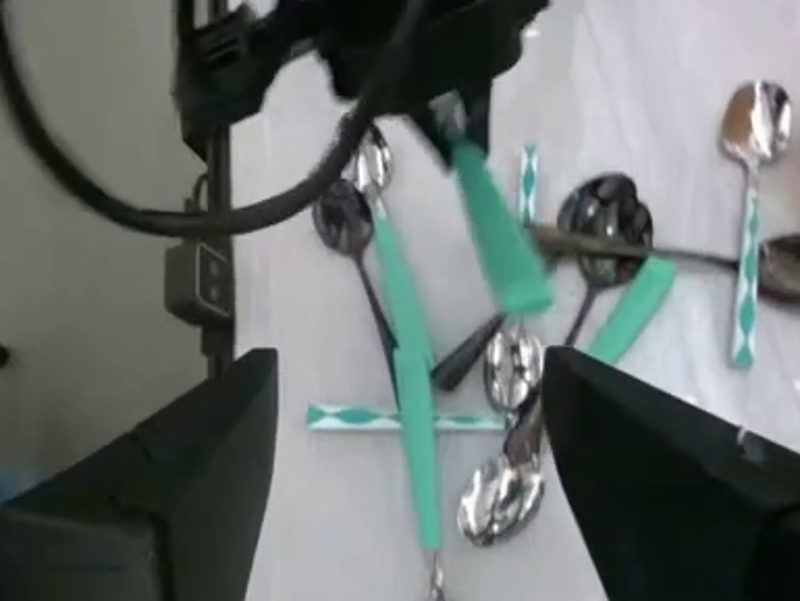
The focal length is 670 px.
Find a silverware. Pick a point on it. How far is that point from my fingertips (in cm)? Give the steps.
Where the fingertips would meet: at (407, 372), depth ≈ 10.9 cm
Silverware: at (759, 115), depth ≈ 40.1 cm
Forward = object depth − fingertip depth = 40.1 − 10.9 = 29.2 cm
Right of the fingertips ≈ 24.0 cm
Down from the fingertips ≈ -10.4 cm
Straight-line distance = √(forward² + right² + down²) = √(29.2² + 24.0² + (-10.4)²) = 39.2 cm
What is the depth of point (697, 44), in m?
0.449
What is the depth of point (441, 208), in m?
0.455
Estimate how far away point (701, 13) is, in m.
0.456
